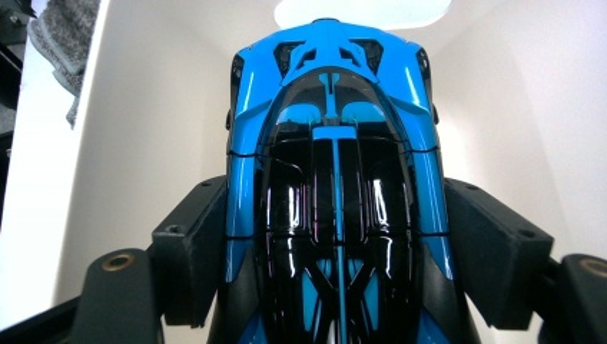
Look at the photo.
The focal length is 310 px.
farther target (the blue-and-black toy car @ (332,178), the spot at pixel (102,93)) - the spot at pixel (102,93)
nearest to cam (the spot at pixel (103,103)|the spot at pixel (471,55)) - the spot at pixel (103,103)
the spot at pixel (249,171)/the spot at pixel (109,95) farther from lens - the spot at pixel (109,95)
